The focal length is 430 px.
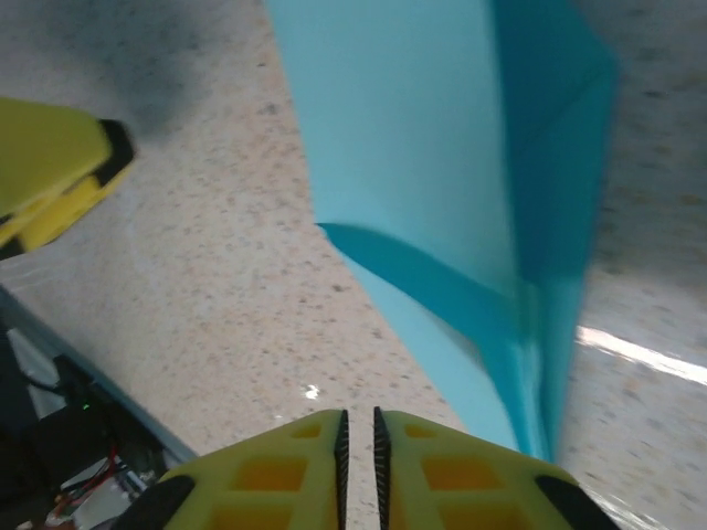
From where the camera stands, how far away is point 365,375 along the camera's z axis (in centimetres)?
18.4

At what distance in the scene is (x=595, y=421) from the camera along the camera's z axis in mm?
128

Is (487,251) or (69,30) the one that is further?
(69,30)

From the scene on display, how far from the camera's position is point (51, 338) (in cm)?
49.1

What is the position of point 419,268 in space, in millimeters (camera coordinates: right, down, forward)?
(22, 0, 148)

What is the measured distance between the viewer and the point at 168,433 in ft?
1.161

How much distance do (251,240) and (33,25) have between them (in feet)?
0.703

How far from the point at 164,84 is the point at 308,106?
0.093m

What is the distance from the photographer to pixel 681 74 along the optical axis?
9.1cm

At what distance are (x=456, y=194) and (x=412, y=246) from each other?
0.082 ft

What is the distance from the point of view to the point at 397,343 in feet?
0.546

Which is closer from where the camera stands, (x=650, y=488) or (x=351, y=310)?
(x=650, y=488)

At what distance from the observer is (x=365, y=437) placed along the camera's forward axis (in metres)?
0.196

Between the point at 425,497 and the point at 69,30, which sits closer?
the point at 425,497

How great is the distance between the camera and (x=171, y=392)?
1.048 feet

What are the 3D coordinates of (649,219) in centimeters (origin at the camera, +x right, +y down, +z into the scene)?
(7.1, -1.2, 10.3)

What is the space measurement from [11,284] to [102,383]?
0.719 feet
